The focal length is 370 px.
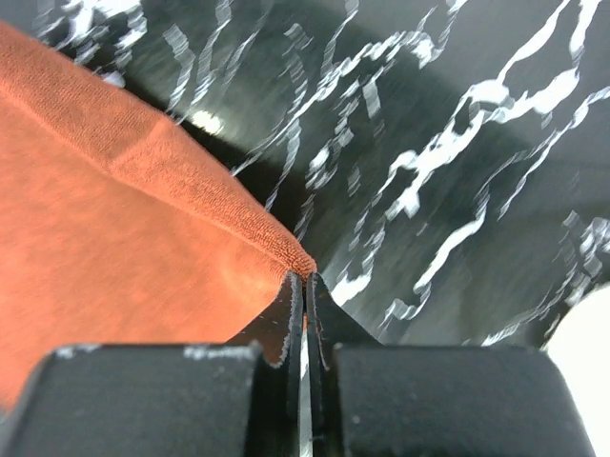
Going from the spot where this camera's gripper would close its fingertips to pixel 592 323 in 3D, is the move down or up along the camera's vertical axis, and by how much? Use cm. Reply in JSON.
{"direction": "down", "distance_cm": 3.2}

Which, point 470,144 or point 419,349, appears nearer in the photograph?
point 419,349

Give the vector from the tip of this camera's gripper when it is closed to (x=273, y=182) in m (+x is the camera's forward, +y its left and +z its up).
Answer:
(0.075, 0.020, 0.050)

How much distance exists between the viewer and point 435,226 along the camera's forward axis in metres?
0.220

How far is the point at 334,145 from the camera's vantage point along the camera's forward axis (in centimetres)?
21.6

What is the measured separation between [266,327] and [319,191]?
14.2 centimetres

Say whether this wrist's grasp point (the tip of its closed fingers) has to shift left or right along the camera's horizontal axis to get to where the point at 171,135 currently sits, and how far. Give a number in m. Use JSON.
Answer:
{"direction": "left", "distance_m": 0.074}

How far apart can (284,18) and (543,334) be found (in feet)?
0.791

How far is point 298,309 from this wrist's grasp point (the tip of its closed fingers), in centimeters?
4.4

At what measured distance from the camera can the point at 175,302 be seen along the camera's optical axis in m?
0.240

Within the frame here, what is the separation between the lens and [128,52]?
0.709 ft

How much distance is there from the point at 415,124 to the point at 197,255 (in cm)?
15.0

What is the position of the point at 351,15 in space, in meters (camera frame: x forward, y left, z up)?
(0.199, -0.023, 0.117)

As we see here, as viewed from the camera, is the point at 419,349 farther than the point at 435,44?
No

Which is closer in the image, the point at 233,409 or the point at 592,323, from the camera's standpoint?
the point at 233,409

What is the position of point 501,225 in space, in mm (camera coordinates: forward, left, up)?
(216, -112, 4)

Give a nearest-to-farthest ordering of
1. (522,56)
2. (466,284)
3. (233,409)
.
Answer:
(233,409)
(522,56)
(466,284)

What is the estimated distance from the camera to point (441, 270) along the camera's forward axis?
22.5cm

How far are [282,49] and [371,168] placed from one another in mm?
83

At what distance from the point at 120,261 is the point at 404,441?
247 mm

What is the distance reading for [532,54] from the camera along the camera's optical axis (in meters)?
0.194

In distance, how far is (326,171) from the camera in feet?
0.720

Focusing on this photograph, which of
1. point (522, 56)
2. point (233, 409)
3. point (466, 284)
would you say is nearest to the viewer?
point (233, 409)

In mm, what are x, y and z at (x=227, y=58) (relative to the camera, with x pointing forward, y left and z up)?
(211, 46, 99)

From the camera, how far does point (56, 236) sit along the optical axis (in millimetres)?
241

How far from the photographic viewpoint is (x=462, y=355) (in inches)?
1.32

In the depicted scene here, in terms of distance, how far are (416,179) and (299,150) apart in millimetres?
70
